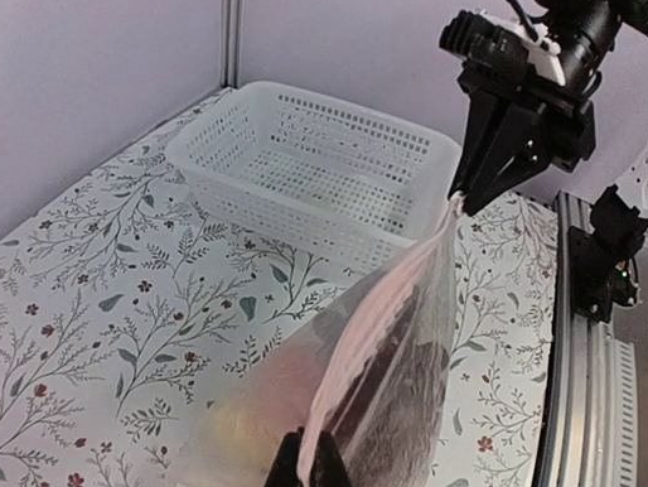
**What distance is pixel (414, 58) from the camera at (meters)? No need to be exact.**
about 0.71m

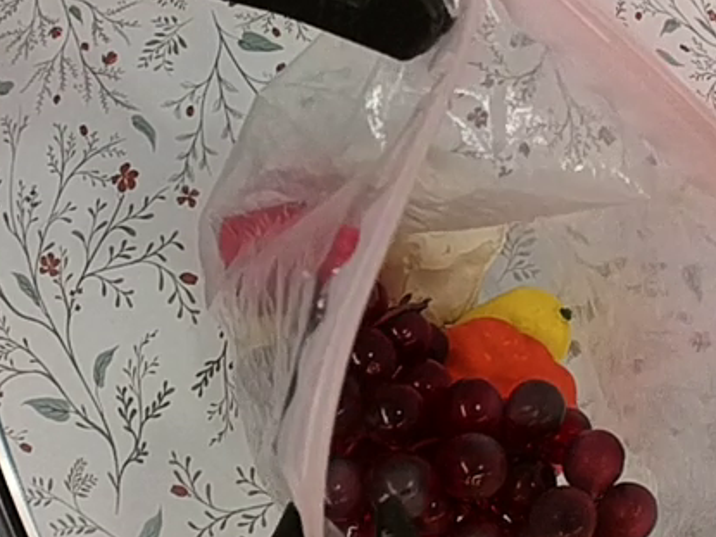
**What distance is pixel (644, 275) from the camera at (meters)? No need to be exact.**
about 0.39m

